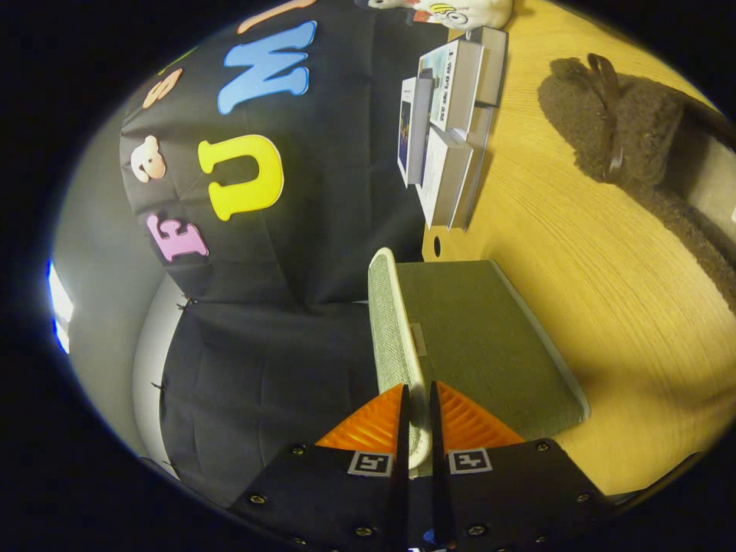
Compared with the wooden table @ 612,307, the storage box @ 474,345 is farther from the lens by 72 millimeters.
The depth of the point at 478,256 is 384 millimeters.
From where the picture was taken, the point at 407,238 is about 865 millimeters away.
